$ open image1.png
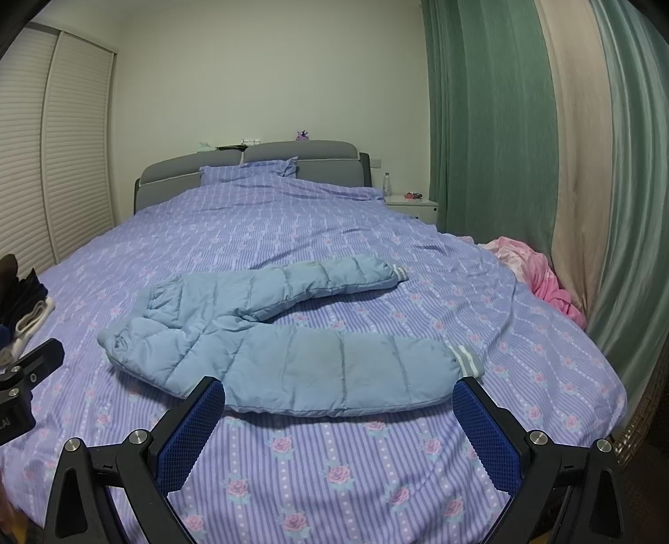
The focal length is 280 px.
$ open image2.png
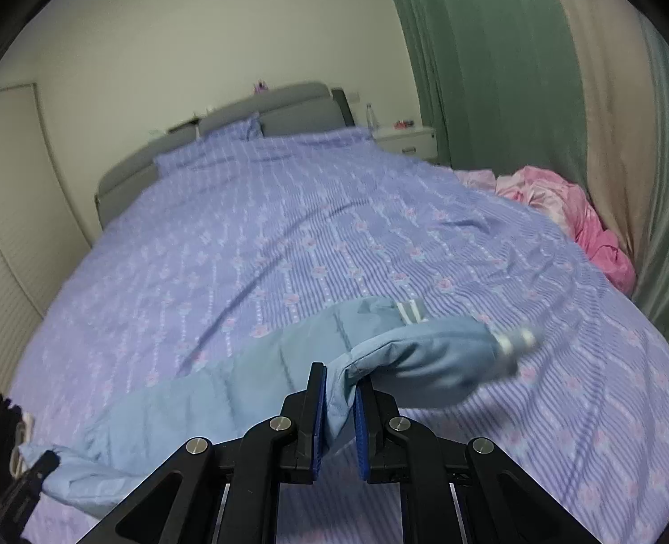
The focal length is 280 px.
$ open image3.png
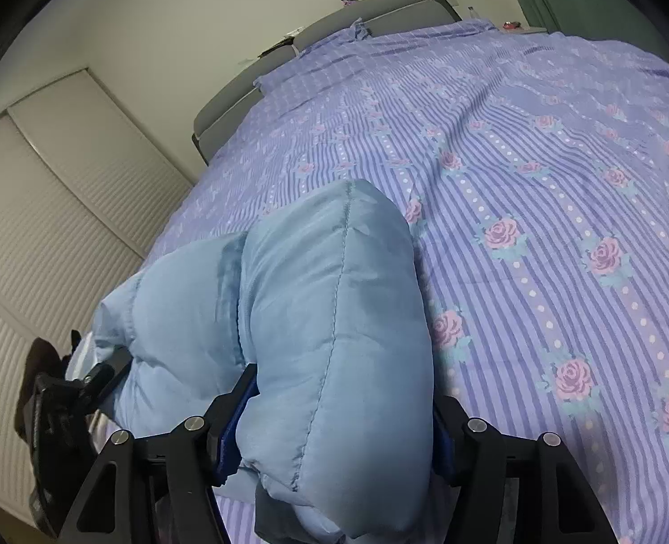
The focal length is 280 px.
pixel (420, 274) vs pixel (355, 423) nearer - Pixel (355, 423).
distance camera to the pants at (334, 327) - 0.09m.
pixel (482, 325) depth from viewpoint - 0.10m.
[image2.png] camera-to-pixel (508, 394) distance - 0.21m.
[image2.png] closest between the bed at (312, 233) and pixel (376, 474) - Pixel (376, 474).
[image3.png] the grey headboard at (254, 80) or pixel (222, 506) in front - Pixel (222, 506).
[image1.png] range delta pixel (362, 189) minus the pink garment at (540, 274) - 0.68m.
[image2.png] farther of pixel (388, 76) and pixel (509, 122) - Pixel (388, 76).
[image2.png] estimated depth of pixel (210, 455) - 0.06m.
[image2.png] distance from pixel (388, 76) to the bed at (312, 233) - 1.79m.
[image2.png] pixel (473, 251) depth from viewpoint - 0.39m.
